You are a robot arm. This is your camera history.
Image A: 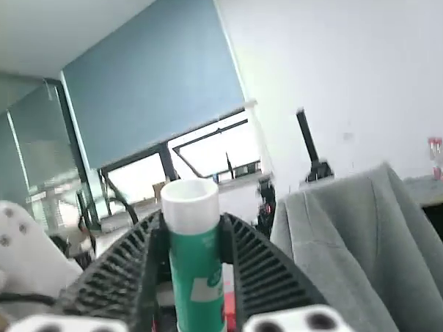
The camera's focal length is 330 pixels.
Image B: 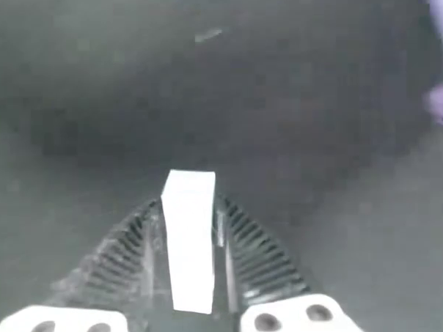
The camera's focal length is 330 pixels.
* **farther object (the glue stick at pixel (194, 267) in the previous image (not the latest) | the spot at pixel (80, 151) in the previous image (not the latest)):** the spot at pixel (80, 151) in the previous image (not the latest)
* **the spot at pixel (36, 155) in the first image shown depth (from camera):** 2.7 metres
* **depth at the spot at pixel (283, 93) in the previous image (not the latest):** 2.1 metres
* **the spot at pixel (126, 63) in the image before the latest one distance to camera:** 2.6 metres
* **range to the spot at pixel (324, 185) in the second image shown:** 0.2 metres
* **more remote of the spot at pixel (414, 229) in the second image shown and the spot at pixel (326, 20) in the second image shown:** the spot at pixel (414, 229) in the second image shown
